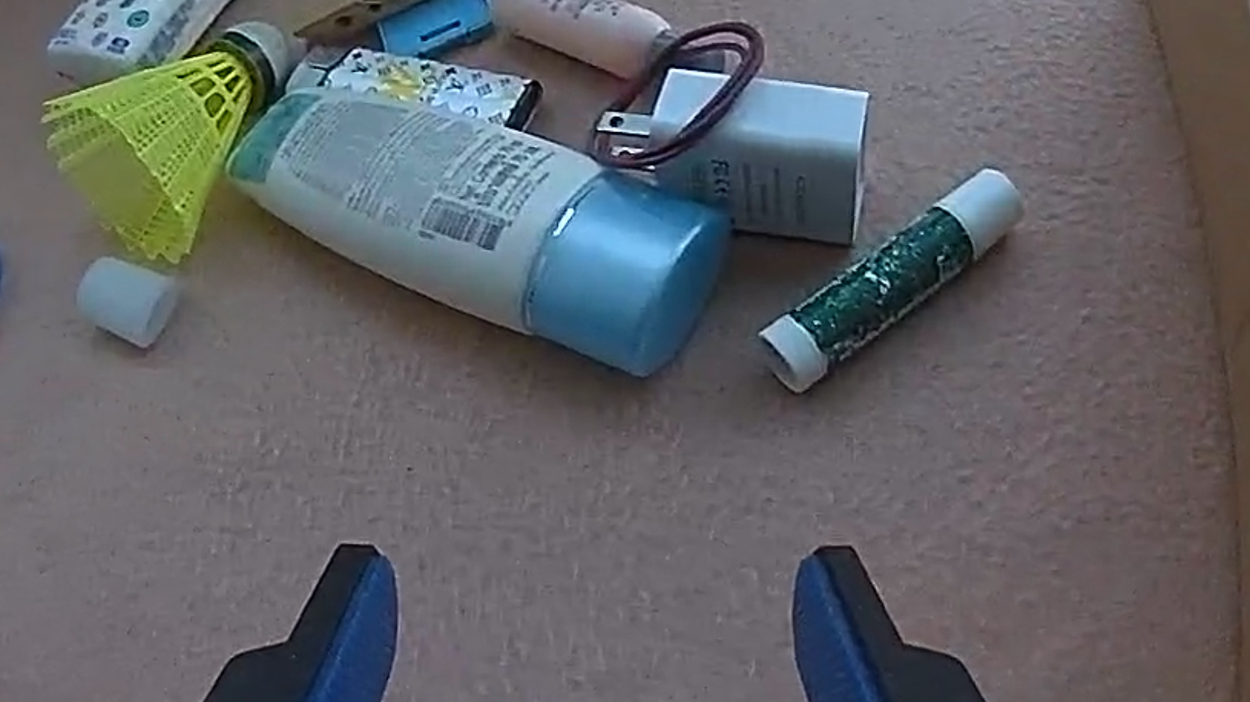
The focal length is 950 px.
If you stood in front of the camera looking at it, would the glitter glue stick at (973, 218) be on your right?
No.
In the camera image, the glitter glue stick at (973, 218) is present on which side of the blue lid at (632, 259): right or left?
Right.
